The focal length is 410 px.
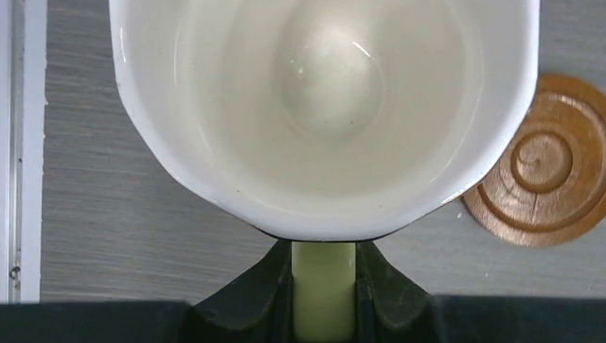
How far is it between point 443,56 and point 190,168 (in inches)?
2.43

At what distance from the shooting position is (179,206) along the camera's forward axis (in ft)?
0.882

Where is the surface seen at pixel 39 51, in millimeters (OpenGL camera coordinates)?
(-162, 74, -264)

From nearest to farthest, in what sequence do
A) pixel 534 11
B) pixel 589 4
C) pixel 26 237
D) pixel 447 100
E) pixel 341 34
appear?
1. pixel 534 11
2. pixel 447 100
3. pixel 341 34
4. pixel 589 4
5. pixel 26 237

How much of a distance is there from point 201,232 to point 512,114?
22.5cm

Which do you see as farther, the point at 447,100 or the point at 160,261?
the point at 160,261

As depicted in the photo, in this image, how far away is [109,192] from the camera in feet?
0.884

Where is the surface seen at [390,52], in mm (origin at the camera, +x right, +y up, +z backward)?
(23, 31, -108)

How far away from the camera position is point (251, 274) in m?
0.099

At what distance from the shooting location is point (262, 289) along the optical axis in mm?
88

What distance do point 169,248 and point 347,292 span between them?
198mm

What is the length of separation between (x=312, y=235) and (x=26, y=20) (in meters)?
0.270

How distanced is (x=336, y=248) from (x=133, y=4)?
0.226ft

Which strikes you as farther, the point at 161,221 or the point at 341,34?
the point at 161,221

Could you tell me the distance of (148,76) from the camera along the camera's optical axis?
8.4cm

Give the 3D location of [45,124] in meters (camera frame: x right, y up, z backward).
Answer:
(-0.161, 0.029, -0.267)

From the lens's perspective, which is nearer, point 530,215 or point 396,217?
point 396,217

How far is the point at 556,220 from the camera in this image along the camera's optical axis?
0.251 metres

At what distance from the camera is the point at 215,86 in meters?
0.100

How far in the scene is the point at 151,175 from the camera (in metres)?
0.267

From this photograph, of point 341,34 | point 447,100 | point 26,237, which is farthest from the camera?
point 26,237

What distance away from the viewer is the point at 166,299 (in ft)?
0.902

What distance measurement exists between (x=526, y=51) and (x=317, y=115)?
2.28 inches
